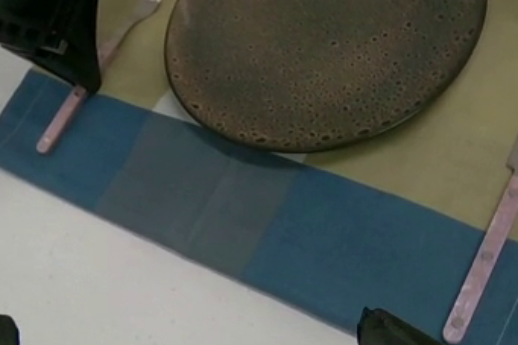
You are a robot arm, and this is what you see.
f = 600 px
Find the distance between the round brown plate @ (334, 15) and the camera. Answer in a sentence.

It's 463 millimetres away.

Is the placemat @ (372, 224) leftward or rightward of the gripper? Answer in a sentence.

The answer is right.

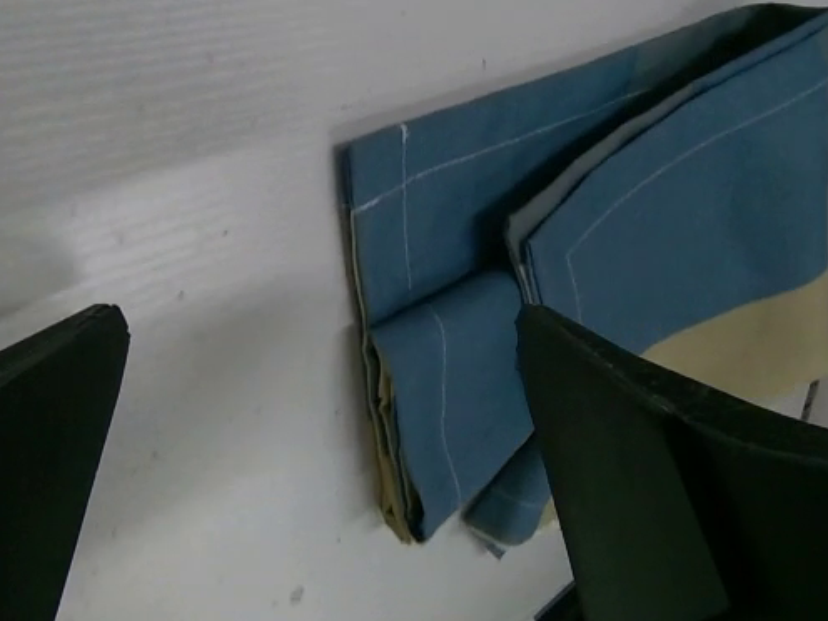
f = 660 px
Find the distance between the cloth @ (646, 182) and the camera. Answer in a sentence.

It's 262 millimetres away.

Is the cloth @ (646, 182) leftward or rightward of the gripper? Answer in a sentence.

The answer is right.

